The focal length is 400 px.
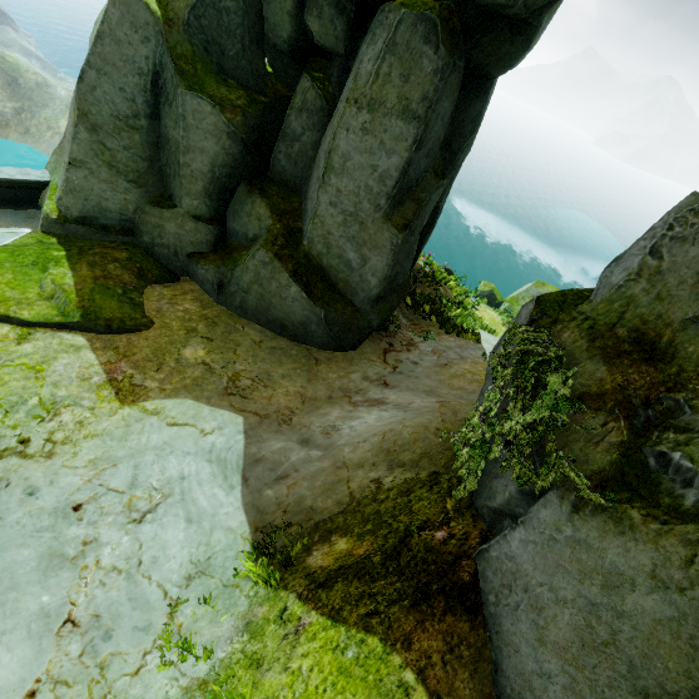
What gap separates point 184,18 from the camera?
8.82 m

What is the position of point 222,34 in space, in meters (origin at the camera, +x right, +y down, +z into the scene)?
(-2.88, -7.12, 9.34)

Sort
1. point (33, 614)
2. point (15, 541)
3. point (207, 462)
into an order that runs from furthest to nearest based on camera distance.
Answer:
point (207, 462), point (15, 541), point (33, 614)

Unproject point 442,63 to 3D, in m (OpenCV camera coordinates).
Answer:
(1.74, -5.31, 7.66)

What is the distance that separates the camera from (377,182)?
8.66 metres

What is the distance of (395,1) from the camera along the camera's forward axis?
7670 mm

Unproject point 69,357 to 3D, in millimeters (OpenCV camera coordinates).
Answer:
(-5240, 166, 7487)

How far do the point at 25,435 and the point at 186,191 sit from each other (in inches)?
256

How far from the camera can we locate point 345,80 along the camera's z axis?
9.36 metres

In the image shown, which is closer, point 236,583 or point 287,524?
point 236,583

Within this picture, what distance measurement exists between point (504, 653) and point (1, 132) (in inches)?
1909

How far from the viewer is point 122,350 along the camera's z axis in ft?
26.3

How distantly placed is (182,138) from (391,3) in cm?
512

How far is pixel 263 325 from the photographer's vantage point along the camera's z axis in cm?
987

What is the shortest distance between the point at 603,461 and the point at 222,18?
11.3 meters

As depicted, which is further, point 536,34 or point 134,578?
point 536,34

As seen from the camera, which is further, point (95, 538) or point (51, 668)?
point (95, 538)

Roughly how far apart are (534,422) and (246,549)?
4588 millimetres

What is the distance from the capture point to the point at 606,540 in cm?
337

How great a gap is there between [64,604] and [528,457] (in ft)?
19.2

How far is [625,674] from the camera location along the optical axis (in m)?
3.01

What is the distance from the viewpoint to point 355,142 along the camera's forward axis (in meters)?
8.45

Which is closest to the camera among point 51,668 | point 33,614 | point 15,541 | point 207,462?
point 51,668
